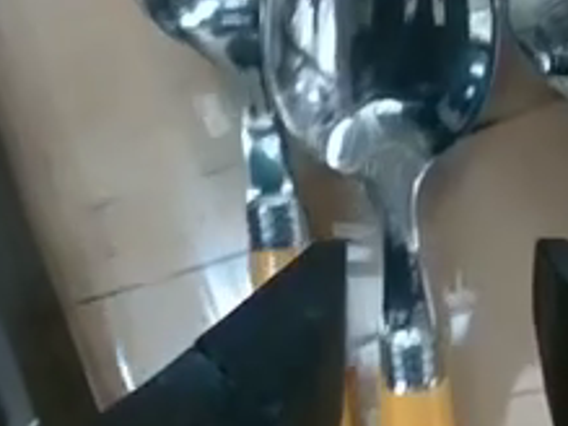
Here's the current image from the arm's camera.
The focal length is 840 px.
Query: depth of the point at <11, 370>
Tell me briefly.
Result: The point at <11, 370> appears at a camera distance of 6.9in.
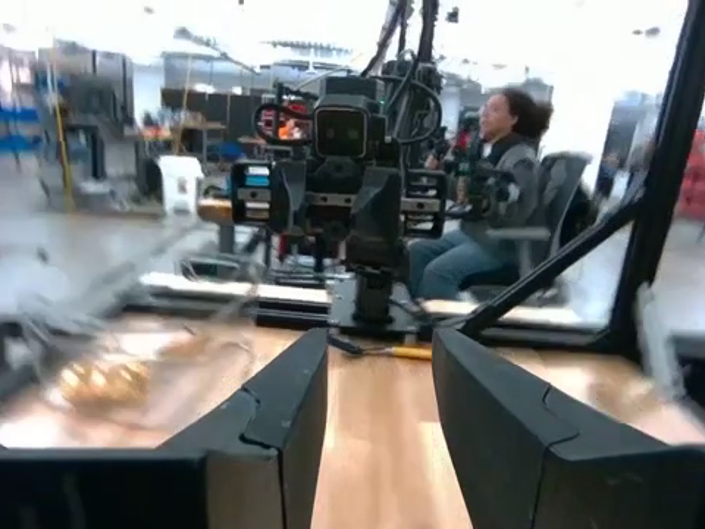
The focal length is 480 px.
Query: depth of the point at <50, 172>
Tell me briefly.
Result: The point at <50, 172> appears at a camera distance of 177.4in.
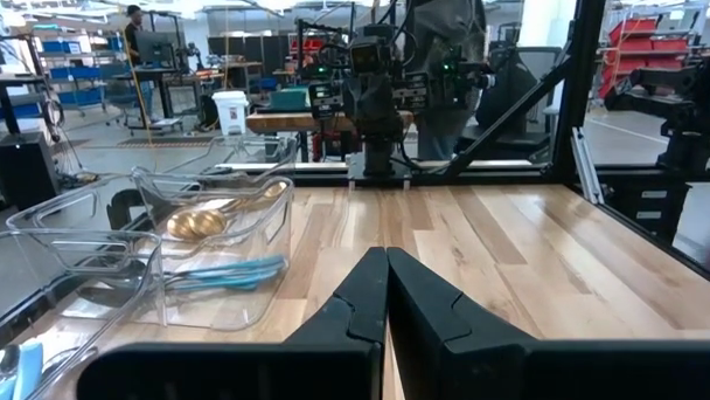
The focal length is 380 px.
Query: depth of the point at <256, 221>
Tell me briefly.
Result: The point at <256, 221> appears at a camera distance of 23.7in.
